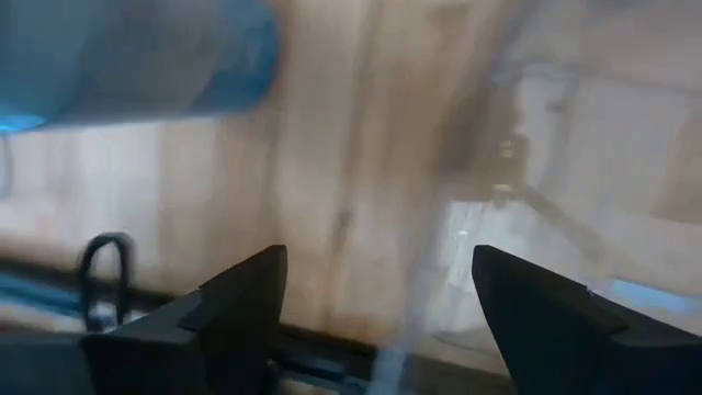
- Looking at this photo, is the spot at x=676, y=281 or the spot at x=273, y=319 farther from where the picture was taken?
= spot at x=676, y=281
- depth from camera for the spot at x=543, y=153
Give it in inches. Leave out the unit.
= 6.6
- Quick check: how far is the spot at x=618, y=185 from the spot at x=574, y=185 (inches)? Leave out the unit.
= 0.8
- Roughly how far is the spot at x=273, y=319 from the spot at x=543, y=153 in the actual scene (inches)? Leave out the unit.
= 5.7
